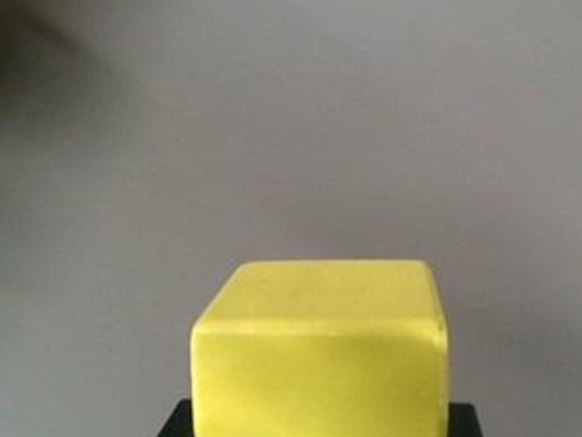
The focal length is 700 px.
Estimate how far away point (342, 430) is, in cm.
13.8
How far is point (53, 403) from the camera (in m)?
0.49
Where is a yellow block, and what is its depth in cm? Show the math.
Position in the image: (320, 405)
Edges: (191, 415), (448, 403)
Span in pixels = sqrt((448 - 191)^2 + (415 - 403)^2) = 257 px
True span ≈ 5.1 cm
Depth = focal length * true span / span in pixels = 700 * 5.1 / 257 = 13.9 cm
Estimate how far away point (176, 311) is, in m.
0.47
